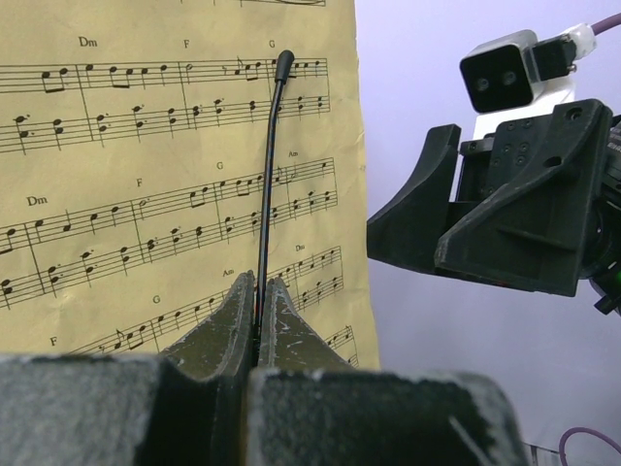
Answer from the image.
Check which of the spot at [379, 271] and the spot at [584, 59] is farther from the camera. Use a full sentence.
Of the spot at [379, 271] and the spot at [584, 59], the camera is farther from the spot at [379, 271].

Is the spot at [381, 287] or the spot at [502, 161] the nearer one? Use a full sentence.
Out of the spot at [381, 287] and the spot at [502, 161], closest to the camera is the spot at [502, 161].

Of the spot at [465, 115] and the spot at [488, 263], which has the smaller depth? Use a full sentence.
Of the spot at [465, 115] and the spot at [488, 263], the one in front from the camera's view is the spot at [488, 263].

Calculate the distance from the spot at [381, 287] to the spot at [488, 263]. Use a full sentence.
The distance of the spot at [381, 287] from the spot at [488, 263] is about 535 mm.

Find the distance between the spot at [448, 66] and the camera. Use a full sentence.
The spot at [448, 66] appears at a camera distance of 589 mm.

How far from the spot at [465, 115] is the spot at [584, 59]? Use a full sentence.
Measured in 3D, the distance from the spot at [584, 59] to the spot at [465, 115] is 147 mm.

